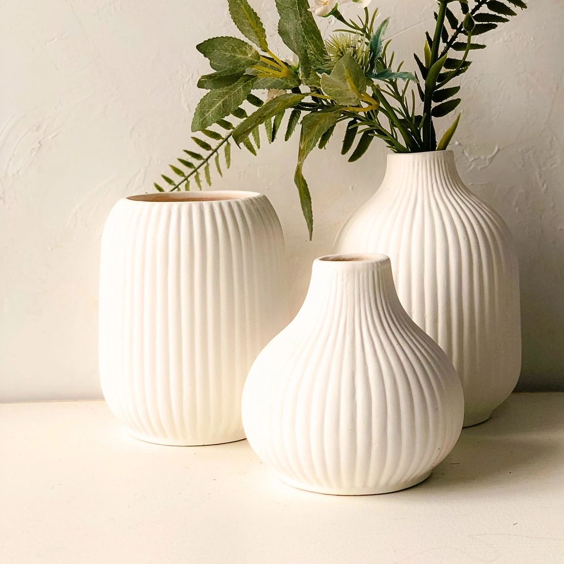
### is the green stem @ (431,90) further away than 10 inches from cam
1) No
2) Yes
2) Yes

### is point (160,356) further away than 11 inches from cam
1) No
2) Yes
2) Yes

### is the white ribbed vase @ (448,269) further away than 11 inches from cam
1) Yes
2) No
1) Yes

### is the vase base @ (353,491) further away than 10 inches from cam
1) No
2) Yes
2) Yes

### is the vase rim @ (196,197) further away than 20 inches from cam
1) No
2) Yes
2) Yes

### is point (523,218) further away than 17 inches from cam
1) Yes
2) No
1) Yes

